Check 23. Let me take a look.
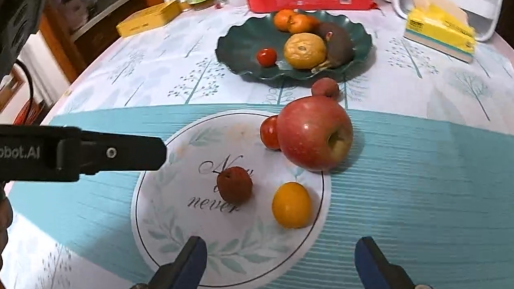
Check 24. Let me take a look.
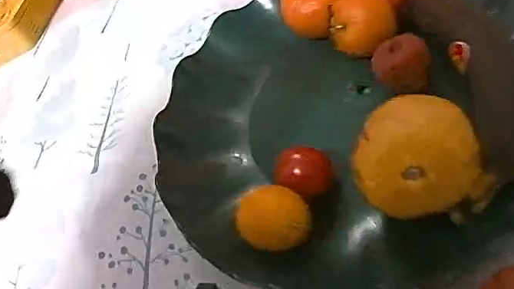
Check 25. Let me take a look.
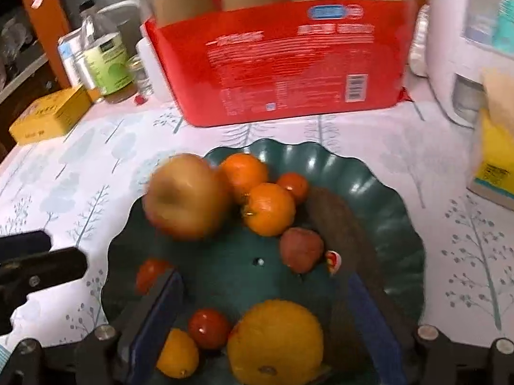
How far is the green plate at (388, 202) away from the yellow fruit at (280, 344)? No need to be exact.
About 0.14 m.
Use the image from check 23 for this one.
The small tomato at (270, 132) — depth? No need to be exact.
About 0.23 m.
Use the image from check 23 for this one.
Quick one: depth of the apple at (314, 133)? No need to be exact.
About 0.18 m.
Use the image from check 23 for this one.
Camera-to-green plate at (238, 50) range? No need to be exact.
About 0.36 m.
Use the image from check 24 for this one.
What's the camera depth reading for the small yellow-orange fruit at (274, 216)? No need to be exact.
About 0.20 m.
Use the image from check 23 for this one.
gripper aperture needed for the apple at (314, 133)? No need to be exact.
About 0.06 m.
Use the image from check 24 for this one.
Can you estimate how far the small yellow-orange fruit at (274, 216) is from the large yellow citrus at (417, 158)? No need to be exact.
About 0.07 m.
